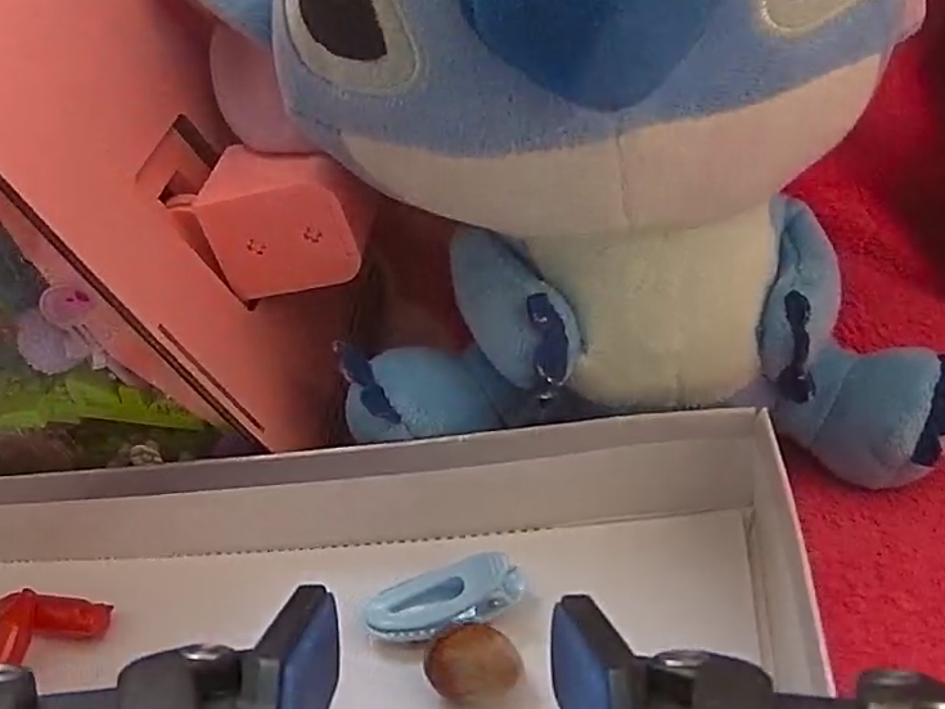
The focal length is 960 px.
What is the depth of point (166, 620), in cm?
24.6
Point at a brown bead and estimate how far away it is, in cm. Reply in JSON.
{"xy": [476, 660], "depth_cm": 20.1}
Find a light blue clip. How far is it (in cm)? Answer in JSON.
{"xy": [482, 584], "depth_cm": 21.7}
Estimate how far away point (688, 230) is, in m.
0.210
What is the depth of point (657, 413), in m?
0.218
